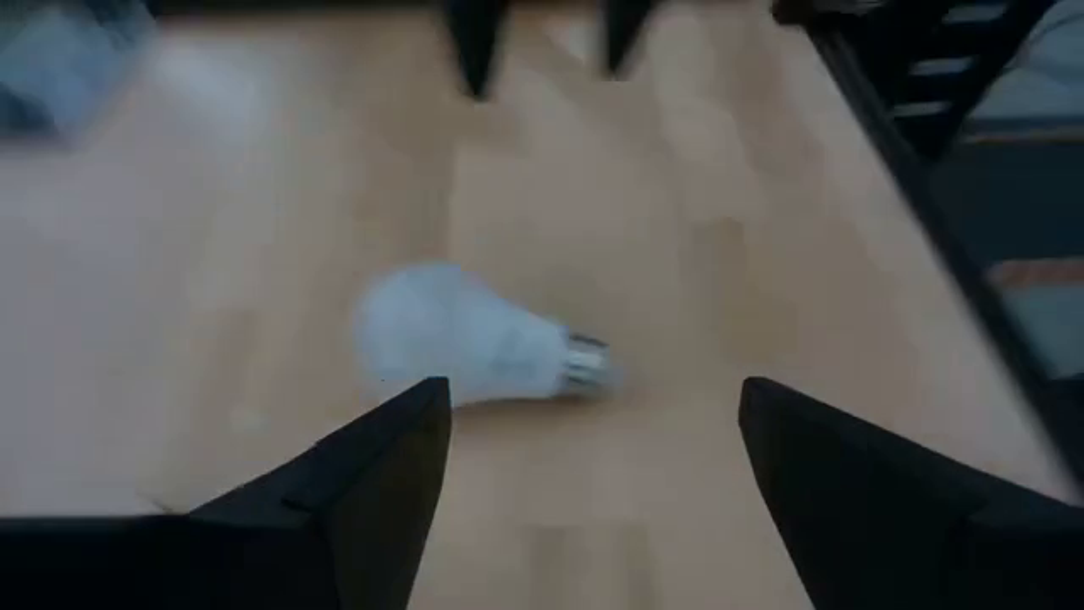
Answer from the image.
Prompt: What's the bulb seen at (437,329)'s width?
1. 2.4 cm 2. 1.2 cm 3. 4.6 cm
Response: 3.

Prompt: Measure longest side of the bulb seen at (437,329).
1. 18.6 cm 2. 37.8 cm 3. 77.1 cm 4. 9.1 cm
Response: 4.

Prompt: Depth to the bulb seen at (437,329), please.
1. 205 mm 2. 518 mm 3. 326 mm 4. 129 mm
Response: 1.

